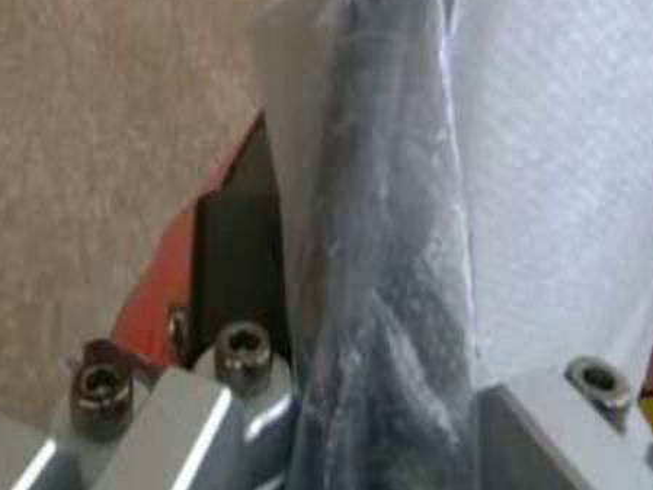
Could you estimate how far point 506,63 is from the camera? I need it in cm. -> 11.8 cm
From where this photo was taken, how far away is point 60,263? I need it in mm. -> 460 mm
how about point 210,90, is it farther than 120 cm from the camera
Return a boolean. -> false
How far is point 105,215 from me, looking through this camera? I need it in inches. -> 19.2 in
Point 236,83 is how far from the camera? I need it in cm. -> 58.2 cm
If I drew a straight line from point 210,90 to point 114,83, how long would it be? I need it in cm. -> 7.8 cm
